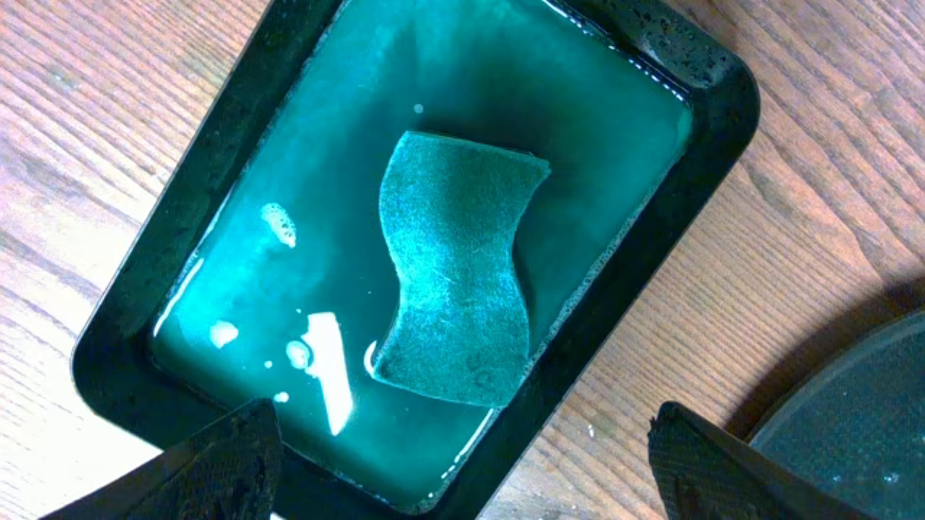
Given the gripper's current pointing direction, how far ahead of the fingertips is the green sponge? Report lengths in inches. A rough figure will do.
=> about 4 inches
